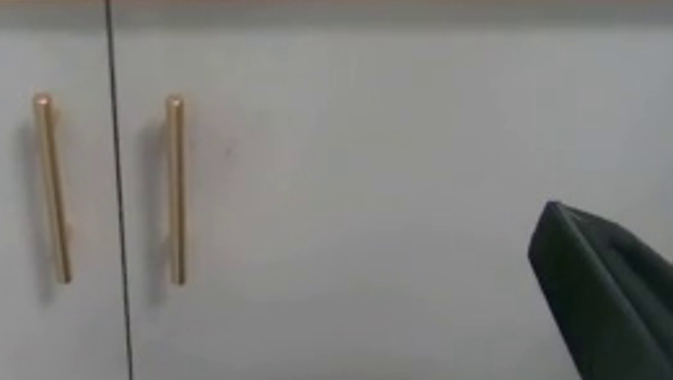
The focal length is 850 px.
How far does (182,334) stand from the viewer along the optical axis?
68.0 centimetres

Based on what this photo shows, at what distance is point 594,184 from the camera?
646mm

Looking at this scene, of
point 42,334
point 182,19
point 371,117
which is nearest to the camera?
point 182,19

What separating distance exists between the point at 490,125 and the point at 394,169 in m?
0.067

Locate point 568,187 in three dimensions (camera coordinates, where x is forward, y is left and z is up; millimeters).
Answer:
(642, -157, 0)

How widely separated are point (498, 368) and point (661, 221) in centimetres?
17.9

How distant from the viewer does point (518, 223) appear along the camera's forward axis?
657mm

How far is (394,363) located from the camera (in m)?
0.736

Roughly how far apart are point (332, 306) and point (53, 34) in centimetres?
30.9

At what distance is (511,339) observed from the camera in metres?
0.736

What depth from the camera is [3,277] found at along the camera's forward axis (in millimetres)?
610

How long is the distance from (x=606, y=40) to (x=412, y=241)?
185mm

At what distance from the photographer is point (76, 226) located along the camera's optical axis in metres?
0.594

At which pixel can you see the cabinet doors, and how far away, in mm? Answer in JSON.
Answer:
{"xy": [110, 187], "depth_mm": 579}

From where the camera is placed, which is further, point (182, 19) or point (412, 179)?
point (412, 179)

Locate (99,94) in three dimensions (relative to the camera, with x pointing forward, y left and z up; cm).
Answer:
(53.4, 15.1, 6.2)

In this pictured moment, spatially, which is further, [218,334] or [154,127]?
[218,334]

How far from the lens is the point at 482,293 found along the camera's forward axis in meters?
0.699
